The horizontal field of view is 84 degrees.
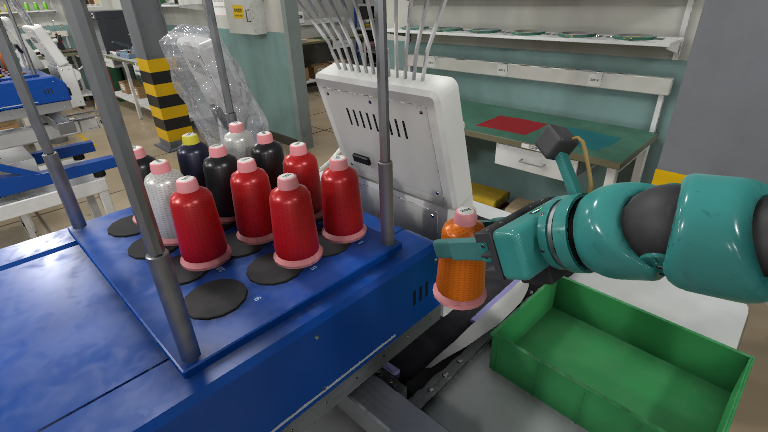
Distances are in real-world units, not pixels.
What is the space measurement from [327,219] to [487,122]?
2034 millimetres

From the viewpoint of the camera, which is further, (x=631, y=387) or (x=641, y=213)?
(x=631, y=387)

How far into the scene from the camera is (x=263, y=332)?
467 millimetres

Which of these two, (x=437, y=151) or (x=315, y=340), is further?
(x=437, y=151)

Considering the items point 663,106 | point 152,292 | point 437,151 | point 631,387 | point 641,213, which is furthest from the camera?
point 663,106

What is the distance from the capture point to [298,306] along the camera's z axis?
1.619ft

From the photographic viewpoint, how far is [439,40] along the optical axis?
9.514 feet

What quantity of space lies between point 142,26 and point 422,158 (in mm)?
4568

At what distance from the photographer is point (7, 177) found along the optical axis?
6.885 ft

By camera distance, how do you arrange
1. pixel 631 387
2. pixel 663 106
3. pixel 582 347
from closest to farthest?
pixel 631 387 → pixel 582 347 → pixel 663 106

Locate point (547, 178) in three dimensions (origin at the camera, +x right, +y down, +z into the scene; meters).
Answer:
(1.035, -0.237, 2.710)

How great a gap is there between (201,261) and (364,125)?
316 mm

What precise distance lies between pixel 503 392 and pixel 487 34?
7.084 feet

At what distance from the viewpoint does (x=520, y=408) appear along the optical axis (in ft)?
2.15

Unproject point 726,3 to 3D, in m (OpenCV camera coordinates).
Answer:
(0.922, -0.572, 1.152)

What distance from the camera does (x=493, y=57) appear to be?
8.761 feet

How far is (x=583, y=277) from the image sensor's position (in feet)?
3.09

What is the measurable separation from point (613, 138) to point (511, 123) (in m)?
0.53

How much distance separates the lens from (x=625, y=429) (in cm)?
57.1

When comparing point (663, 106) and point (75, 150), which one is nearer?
point (663, 106)

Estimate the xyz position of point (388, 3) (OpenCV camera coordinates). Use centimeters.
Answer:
(3.2, -153.2, 308.5)

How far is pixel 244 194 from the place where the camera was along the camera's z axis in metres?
0.57

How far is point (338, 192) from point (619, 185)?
338 mm
